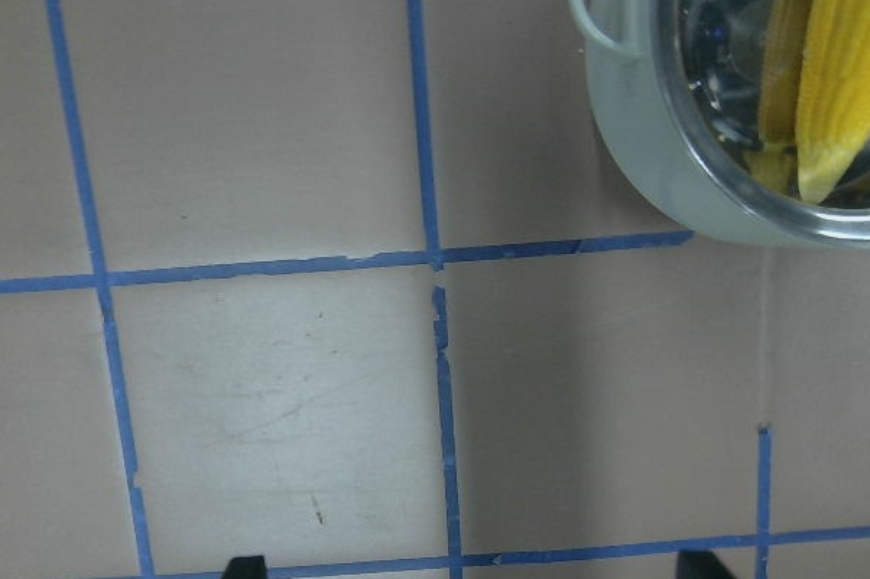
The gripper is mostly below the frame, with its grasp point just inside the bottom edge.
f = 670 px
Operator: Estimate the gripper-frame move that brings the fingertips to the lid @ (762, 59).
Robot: 20.0 cm to the right, 19.5 cm up and 26.7 cm forward
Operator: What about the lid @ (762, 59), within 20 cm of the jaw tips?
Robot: no
